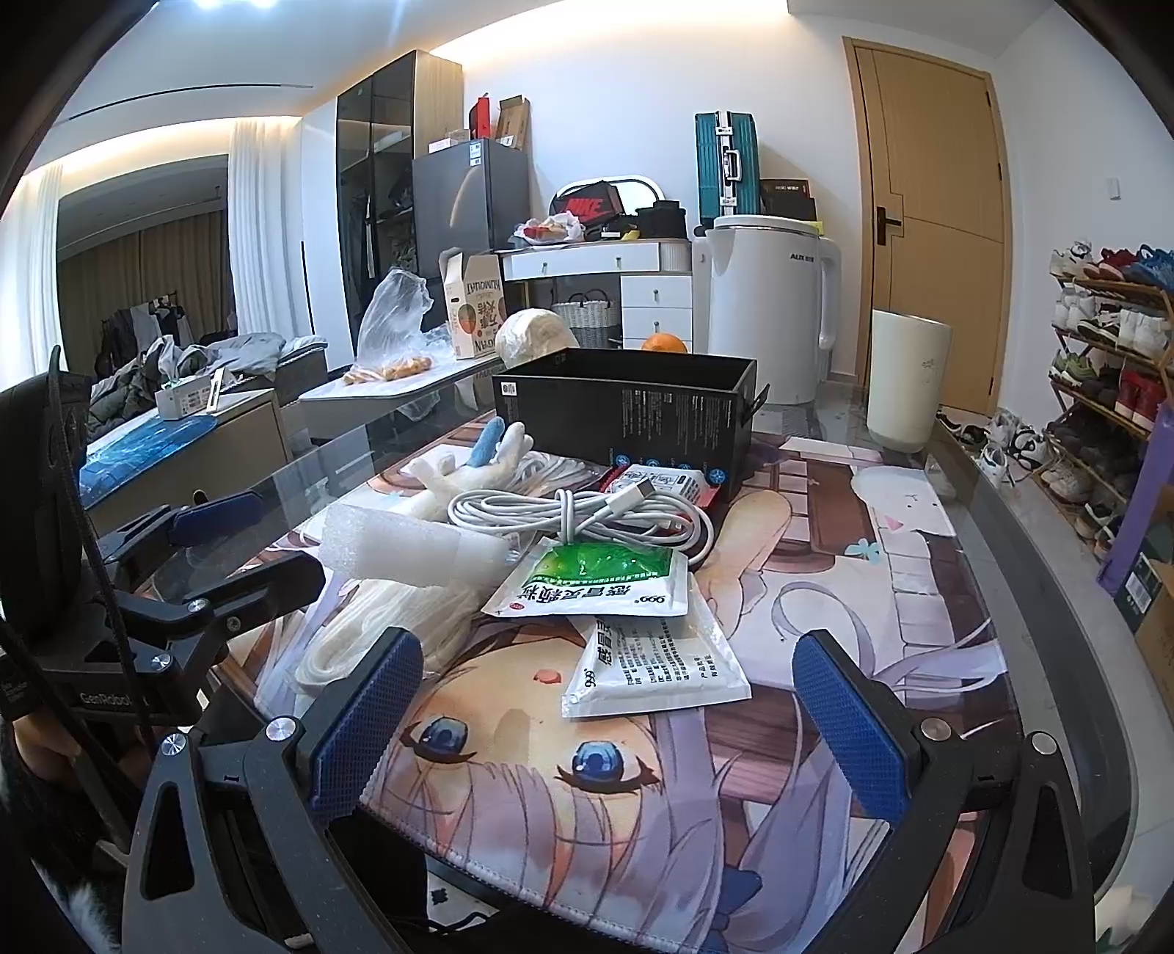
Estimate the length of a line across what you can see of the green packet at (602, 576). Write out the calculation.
Physical size ≈ 8.2 cm
Edge pixels: (507, 577), (687, 576)
Apparent size = √((687 − 507)² + (577 − 576)²) = 180 px
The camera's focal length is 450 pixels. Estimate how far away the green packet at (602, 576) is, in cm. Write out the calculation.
Distance = focal length × physical size ÷ apparent size = 450 × 8.2 ÷ 180 = 20.5 cm
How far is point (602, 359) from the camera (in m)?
0.392
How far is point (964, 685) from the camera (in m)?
0.139
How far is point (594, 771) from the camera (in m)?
0.131
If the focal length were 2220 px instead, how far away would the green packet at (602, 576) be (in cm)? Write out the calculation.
Distance = focal length × physical size ÷ apparent size = 2220 × 8.2 ÷ 180 = 101.1 cm
